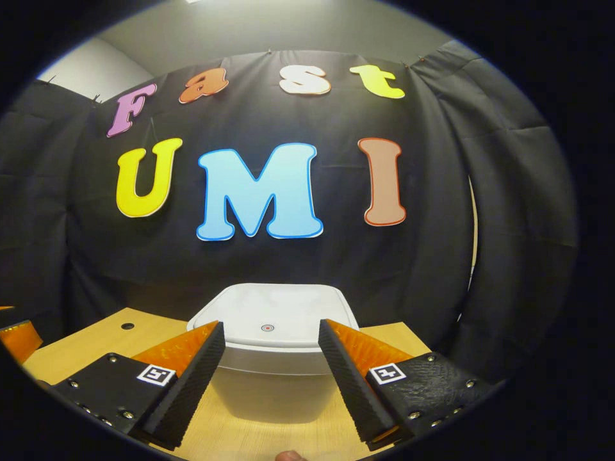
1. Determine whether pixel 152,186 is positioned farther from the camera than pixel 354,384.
yep
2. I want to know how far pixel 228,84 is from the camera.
53.9 centimeters
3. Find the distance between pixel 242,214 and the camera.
51.6 centimeters
